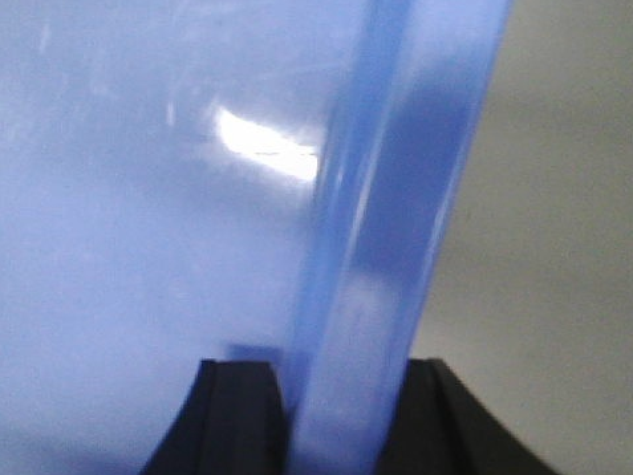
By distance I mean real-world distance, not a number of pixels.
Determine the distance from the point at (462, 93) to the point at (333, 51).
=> Around 5.1cm
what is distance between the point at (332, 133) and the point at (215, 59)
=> Around 3.0cm
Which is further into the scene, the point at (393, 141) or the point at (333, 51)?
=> The point at (333, 51)
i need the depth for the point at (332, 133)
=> Around 14.4cm
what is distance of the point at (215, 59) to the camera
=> Around 14.1cm
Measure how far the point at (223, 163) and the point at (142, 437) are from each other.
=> Around 6.5cm
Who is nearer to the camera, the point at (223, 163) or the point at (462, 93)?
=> The point at (462, 93)
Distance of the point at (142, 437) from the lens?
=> Around 15.2cm
